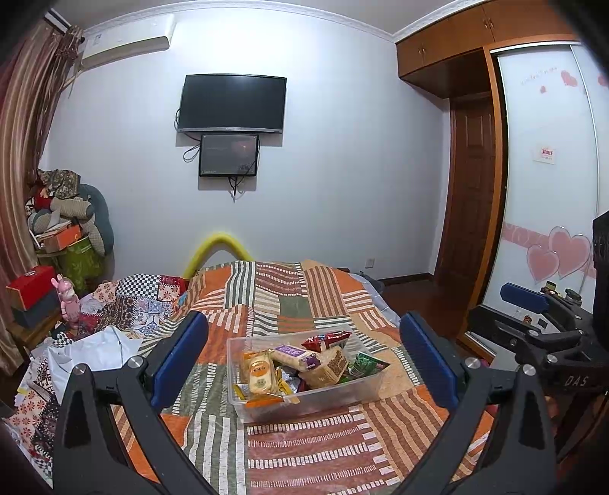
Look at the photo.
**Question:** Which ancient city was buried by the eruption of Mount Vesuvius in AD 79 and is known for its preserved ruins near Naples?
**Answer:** Pompeii

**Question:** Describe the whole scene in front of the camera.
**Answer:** This is a bedroom with a bed covered in a patchwork spread, and a clear plastic bin of packaged items sits on it between the gripper's jaws. Two dark screens hang on the pale wall behind, with a pile of belongings on the left and a wardrobe decorated with pink hearts on the right.

**Question:** Does the purple packet seen at 297,355 or the yellow cracker pack seen at 261,375 sit farther from the camera? Reply in plain English.
**Answer:** Of the purple packet seen at 297,355 and the yellow cracker pack seen at 261,375, the one sitting further away is the purple packet.

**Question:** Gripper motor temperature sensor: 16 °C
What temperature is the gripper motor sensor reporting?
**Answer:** The gripper motor sensor reports 16 °C.

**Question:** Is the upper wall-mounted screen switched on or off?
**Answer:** It looks off

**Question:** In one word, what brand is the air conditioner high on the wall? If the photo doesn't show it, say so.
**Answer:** Unknown

